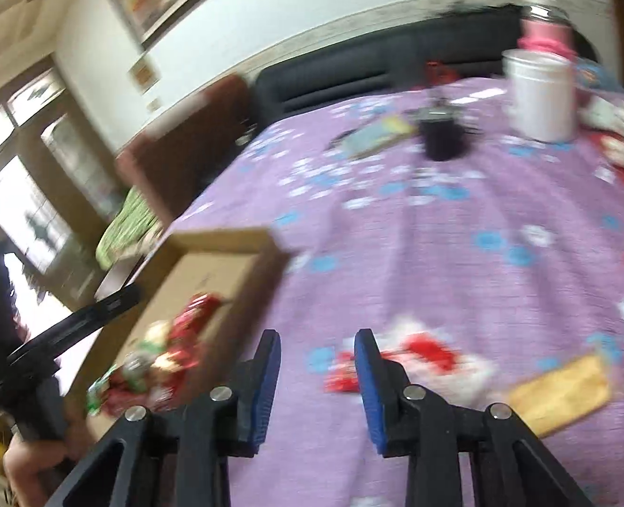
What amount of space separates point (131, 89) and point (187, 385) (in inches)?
114.00

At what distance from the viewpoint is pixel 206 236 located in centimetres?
34.9

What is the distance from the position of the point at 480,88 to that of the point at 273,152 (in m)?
0.422

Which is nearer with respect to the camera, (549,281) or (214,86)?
(549,281)

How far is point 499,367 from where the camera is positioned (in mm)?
142

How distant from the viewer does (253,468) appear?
0.158 metres

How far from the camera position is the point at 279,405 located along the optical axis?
0.619 ft

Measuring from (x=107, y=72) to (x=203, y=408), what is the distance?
3.226 meters

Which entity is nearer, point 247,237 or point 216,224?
point 247,237

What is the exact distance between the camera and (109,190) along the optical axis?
104.93 inches

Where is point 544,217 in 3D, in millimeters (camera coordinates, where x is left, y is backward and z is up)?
(-201, -190, 33)

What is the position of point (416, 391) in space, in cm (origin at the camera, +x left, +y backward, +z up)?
(-3.2, -7.7, -4.2)

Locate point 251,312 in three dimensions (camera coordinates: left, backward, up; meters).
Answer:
(0.055, -0.256, -0.053)

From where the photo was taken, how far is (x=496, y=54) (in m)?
0.855

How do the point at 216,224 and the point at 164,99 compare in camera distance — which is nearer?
the point at 216,224

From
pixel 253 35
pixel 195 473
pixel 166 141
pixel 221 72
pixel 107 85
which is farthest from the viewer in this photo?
pixel 107 85

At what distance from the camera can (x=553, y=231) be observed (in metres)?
0.178

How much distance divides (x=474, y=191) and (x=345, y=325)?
0.179 meters

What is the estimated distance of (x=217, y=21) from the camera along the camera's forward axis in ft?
4.499

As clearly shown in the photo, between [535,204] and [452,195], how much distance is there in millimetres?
85

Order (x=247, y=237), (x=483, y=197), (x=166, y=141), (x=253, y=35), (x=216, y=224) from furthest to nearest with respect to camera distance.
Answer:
(x=253, y=35)
(x=166, y=141)
(x=216, y=224)
(x=247, y=237)
(x=483, y=197)

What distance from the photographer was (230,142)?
156.3cm

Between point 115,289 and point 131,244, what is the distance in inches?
27.26
